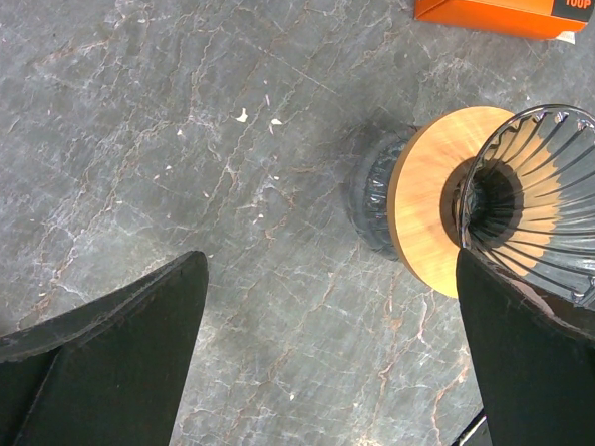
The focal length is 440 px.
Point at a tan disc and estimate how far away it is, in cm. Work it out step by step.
Pixel: (435, 159)
Opposite edges: (412, 272), (463, 109)
Size in pixels = √((463 − 412)² + (272 − 109)²) = 171 px
Physical size ≈ 10.1 cm
Distance = focal length × physical size ÷ size in pixels = 440 × 10.1 ÷ 171 = 26.0 cm
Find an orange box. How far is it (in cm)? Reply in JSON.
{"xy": [524, 0], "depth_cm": 32.2}
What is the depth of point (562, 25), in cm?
34.4
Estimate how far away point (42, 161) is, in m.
0.284
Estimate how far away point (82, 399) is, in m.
0.076
